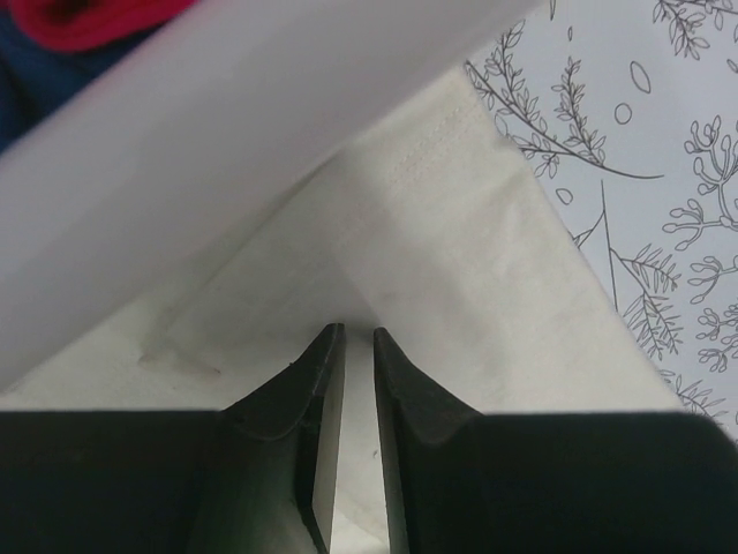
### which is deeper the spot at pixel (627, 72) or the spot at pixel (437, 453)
The spot at pixel (627, 72).

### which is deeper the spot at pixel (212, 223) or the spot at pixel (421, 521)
The spot at pixel (212, 223).

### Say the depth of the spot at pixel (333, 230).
14.2 centimetres.

